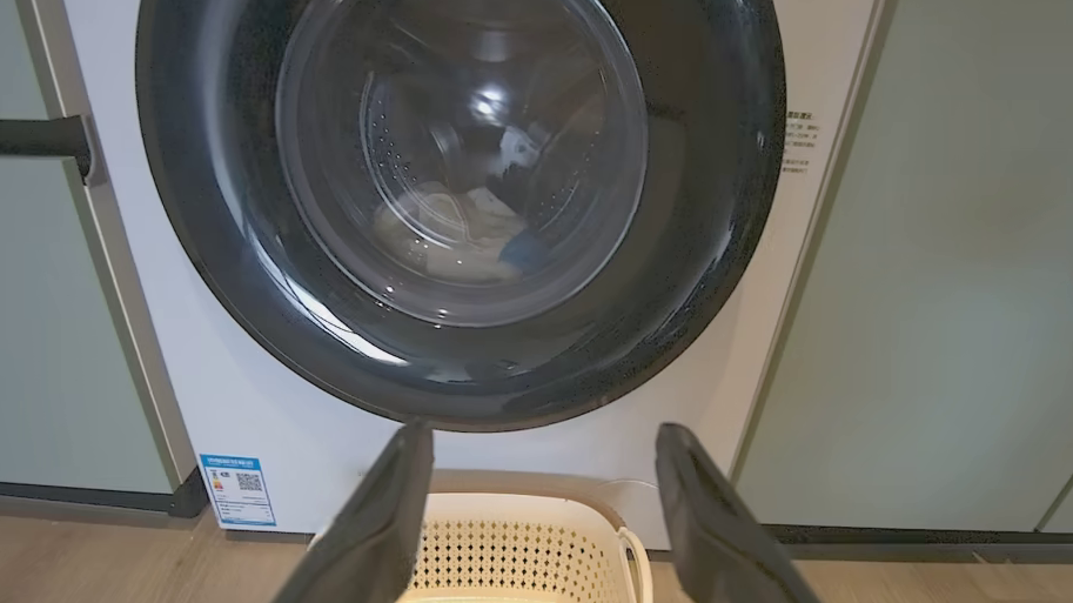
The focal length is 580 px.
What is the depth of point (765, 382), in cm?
59.1
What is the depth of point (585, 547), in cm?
63.1
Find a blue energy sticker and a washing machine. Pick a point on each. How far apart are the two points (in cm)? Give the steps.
Blue energy sticker: pixel (233, 474), depth: about 65.5 cm
Washing machine: pixel (468, 153), depth: about 49.4 cm
Gap across the image: about 42.4 cm
Depth gap = 65.5 - 49.4 = 16.1 cm
Distance = sqrt(gap across the image^2 + depth gap^2) = sqrt(42.4^2 + 16.1^2) = 45.4 cm
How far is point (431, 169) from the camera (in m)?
0.504
